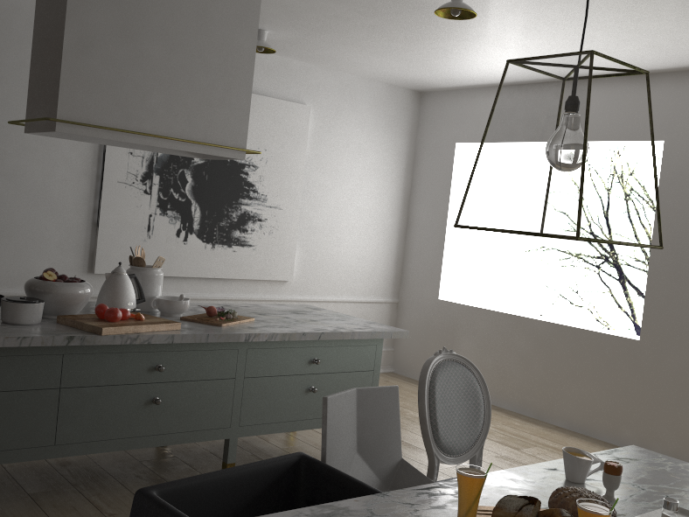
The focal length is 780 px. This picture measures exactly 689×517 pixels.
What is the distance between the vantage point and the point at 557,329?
213 inches

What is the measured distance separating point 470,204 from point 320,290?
4467mm

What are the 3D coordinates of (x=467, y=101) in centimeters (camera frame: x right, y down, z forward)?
(97, -124, 613)

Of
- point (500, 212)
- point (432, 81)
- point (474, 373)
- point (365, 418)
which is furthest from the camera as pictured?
point (432, 81)

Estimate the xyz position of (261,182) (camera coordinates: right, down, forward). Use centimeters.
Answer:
(-60, -55, 556)

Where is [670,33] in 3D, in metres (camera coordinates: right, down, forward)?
(1.67, -1.15, 4.00)

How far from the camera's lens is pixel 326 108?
5911 mm

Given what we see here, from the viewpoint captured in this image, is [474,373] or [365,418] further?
[474,373]

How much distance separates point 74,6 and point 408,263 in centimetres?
397

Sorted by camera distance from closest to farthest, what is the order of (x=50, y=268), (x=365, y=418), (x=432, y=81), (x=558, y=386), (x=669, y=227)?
(x=365, y=418) < (x=50, y=268) < (x=669, y=227) < (x=558, y=386) < (x=432, y=81)

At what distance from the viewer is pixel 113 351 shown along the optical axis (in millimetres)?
3052

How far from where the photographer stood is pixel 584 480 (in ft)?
7.32

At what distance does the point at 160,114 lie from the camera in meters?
3.36

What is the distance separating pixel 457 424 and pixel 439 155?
3856 mm

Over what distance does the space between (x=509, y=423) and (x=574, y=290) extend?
118 centimetres

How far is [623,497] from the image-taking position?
2149 mm

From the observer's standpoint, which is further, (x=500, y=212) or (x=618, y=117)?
(x=618, y=117)

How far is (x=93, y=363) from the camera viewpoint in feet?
9.87

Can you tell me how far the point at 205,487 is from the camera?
75.3 inches

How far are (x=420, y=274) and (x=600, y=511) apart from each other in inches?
194

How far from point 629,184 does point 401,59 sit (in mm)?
1827

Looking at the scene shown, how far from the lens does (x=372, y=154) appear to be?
626 centimetres

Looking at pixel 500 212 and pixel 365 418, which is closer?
pixel 500 212
